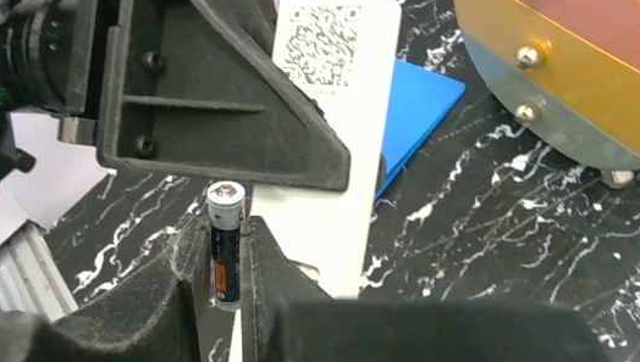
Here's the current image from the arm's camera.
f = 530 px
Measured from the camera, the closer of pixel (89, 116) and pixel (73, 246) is pixel (89, 116).
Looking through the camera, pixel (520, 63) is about 18.1 inches away.
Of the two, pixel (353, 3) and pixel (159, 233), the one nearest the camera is pixel (353, 3).
